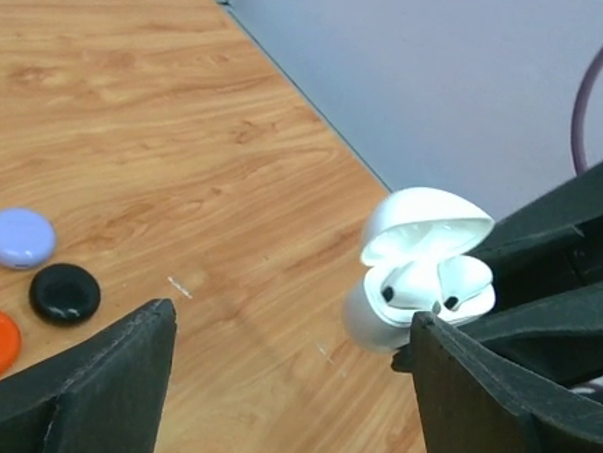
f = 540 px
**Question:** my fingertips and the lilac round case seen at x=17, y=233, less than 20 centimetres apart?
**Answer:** No.

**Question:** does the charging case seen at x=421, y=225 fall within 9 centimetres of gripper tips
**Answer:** Yes.

